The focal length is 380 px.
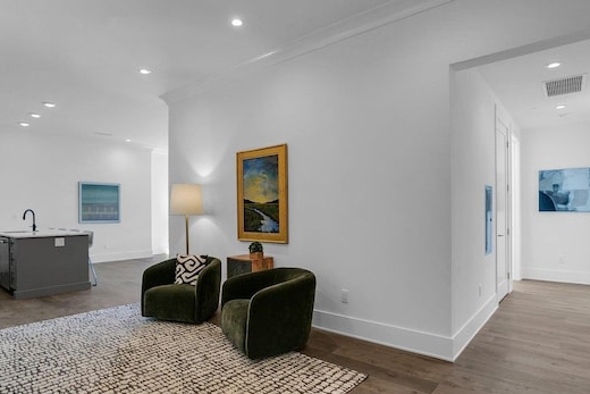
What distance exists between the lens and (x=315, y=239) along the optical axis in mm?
3934

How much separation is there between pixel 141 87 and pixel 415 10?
383 centimetres

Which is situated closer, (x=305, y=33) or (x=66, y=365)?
(x=66, y=365)

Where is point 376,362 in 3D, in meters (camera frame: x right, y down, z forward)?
(0.65, 1.35, 3.02)

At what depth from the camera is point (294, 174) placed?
4123 mm

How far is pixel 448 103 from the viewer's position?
3.16 meters

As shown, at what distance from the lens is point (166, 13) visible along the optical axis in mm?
3423

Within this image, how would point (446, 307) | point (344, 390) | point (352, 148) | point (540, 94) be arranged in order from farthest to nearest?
point (540, 94) > point (352, 148) > point (446, 307) > point (344, 390)

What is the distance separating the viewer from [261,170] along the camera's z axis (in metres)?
4.42

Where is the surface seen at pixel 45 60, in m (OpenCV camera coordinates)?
(-2.93, -1.60, 4.35)

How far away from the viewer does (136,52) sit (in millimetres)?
4212

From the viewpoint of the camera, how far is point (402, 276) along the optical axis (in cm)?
334

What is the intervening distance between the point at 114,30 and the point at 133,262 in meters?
6.35

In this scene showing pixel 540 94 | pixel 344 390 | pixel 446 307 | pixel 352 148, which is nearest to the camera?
pixel 344 390

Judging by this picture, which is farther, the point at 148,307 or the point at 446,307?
the point at 148,307

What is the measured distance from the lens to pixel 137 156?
9.75m

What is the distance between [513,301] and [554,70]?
9.80ft

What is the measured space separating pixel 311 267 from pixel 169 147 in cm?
305

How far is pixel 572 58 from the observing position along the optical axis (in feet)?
13.2

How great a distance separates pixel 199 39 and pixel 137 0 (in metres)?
0.81

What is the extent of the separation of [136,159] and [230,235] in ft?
20.1

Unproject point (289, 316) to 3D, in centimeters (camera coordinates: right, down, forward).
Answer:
(-5, 100, 311)
